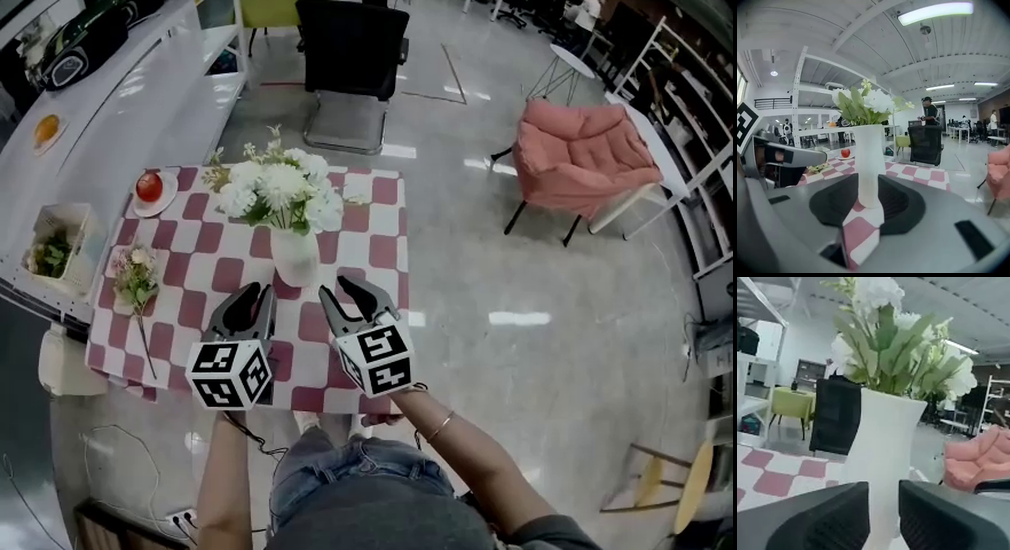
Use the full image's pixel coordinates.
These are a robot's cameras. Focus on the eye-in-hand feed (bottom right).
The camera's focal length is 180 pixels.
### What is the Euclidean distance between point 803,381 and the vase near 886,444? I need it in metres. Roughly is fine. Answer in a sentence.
The actual distance between point 803,381 and the vase near 886,444 is close to 5.11 m.

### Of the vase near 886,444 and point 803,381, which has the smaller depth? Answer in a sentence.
Of the two, the vase near 886,444 and point 803,381, the one nearest the camera is the vase near 886,444.

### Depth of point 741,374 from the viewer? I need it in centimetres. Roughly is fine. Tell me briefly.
Point 741,374 sits 172 cm from the camera.

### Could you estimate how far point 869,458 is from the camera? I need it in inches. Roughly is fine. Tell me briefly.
Measured from the camera, point 869,458 is 8 in away.

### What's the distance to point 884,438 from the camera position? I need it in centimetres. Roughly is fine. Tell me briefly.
The camera sees point 884,438 at a depth of 20 cm.

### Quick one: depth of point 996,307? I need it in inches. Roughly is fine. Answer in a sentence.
From the viewpoint of this photo, point 996,307 is 99 in away.

